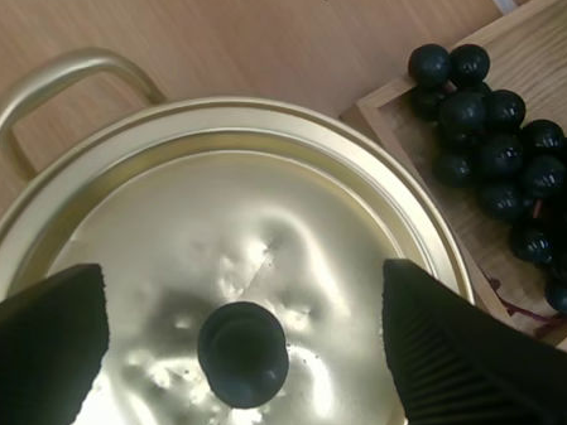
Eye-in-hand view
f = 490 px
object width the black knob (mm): 25
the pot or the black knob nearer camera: black knob
